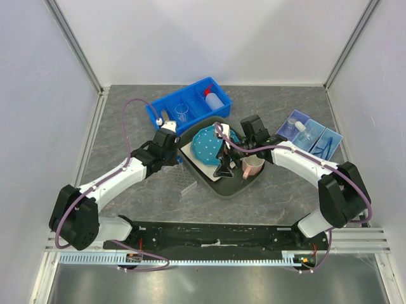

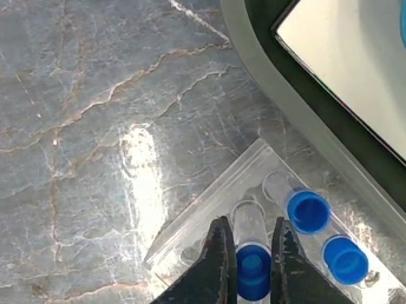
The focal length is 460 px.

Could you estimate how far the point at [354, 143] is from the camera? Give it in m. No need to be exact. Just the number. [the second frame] 0.19
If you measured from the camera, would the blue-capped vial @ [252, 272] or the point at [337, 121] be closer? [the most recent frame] blue-capped vial @ [252, 272]
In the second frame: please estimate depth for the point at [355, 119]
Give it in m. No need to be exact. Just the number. 0.19
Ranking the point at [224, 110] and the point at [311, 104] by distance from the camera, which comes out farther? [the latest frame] point at [224, 110]
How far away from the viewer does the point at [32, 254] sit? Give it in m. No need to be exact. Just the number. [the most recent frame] 0.24
